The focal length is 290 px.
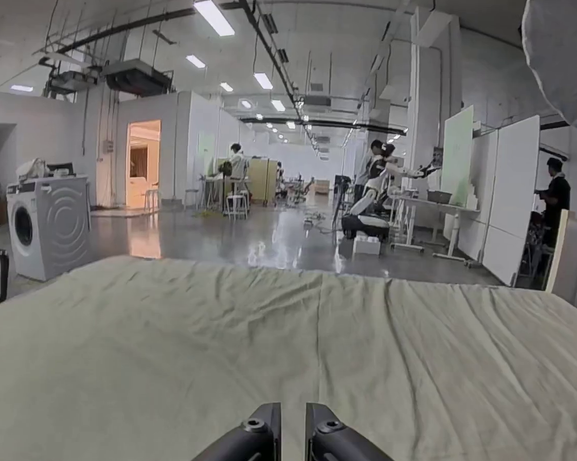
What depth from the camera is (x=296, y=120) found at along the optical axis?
717.9 centimetres

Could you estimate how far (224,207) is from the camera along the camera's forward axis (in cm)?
629.5

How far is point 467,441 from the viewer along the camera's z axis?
0.942ft

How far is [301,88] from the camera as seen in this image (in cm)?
756.4

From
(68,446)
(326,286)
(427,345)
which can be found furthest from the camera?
(326,286)

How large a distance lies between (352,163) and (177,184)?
4.290 metres

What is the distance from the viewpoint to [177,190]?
6.909 m

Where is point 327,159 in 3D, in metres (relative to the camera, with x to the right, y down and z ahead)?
(0.950, -1.795, 7.174)

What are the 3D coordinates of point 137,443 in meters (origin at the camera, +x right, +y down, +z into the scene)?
(-0.195, 0.259, 0.268)

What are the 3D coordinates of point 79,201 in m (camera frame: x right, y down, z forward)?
(-1.820, -0.327, 2.164)

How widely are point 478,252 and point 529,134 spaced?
5.564 ft

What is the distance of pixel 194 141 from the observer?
6971 mm

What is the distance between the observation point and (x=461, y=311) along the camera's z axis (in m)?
0.748

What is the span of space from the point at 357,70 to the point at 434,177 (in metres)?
3.833

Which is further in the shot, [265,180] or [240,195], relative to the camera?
[265,180]

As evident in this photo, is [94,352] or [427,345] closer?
[94,352]

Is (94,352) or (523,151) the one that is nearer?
(94,352)

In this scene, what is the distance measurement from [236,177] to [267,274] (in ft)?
18.936

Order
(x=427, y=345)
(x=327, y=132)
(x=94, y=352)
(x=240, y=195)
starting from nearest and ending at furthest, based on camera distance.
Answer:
1. (x=94, y=352)
2. (x=427, y=345)
3. (x=240, y=195)
4. (x=327, y=132)

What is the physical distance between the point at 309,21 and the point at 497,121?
196.00 inches

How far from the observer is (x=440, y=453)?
274mm

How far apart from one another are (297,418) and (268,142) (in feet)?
24.634

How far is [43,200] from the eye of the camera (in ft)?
5.807
